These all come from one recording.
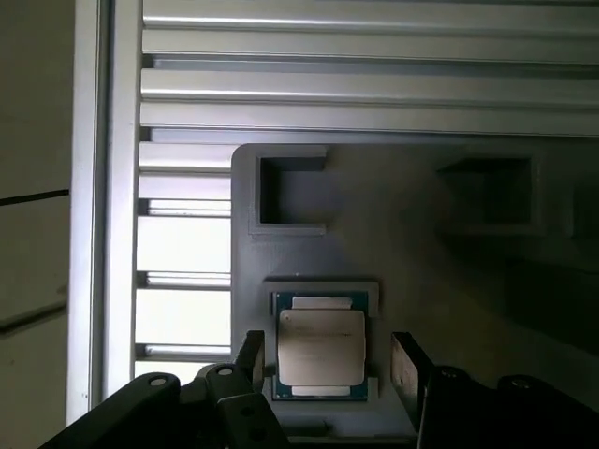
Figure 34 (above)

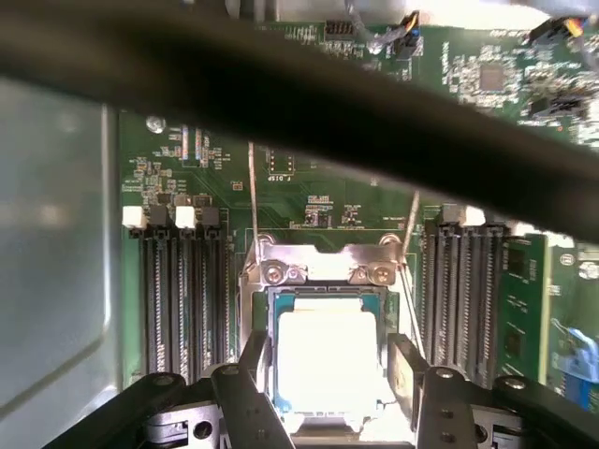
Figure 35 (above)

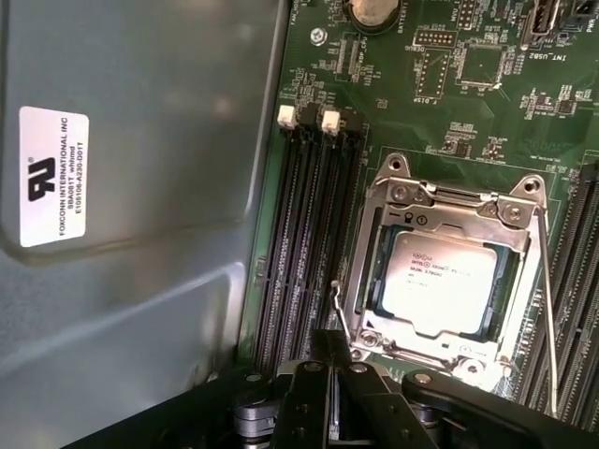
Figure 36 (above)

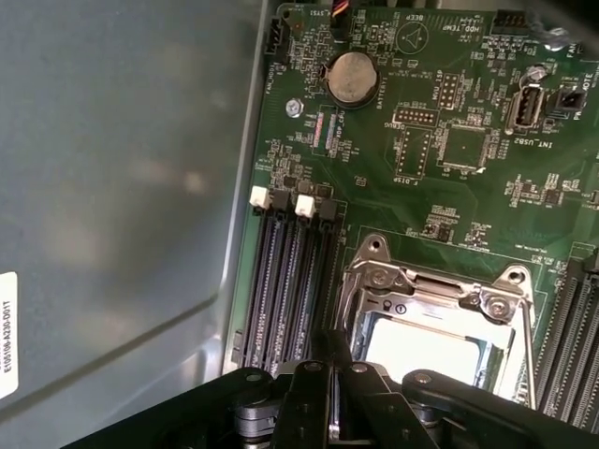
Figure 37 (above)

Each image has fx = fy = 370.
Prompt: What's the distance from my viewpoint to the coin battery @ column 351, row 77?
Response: 15 centimeters.

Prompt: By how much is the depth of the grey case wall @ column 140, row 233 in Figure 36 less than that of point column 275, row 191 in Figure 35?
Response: 5 centimeters.

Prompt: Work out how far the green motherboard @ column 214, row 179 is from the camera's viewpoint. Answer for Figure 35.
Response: 16 centimeters.

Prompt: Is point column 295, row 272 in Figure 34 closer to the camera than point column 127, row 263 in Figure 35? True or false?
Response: False.

